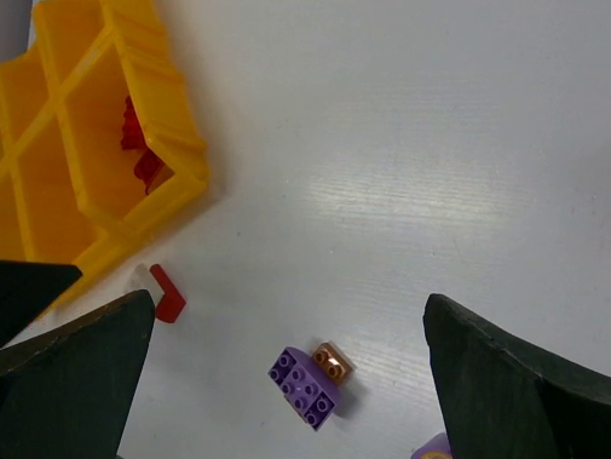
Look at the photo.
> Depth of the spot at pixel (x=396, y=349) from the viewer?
about 36.4 cm
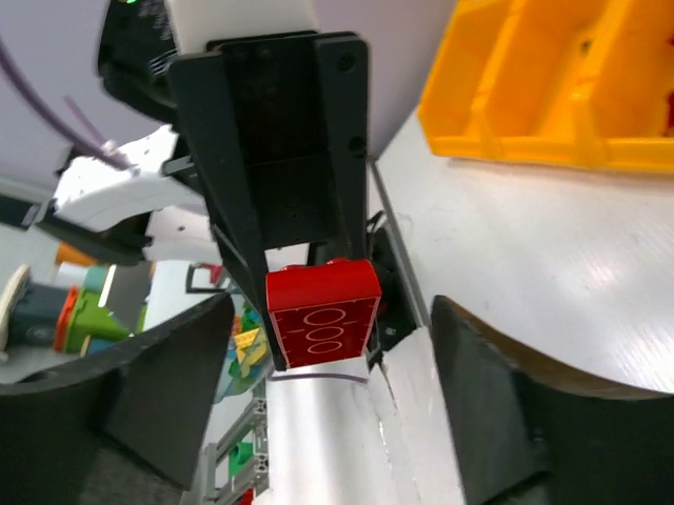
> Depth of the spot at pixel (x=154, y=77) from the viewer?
about 22.0 cm
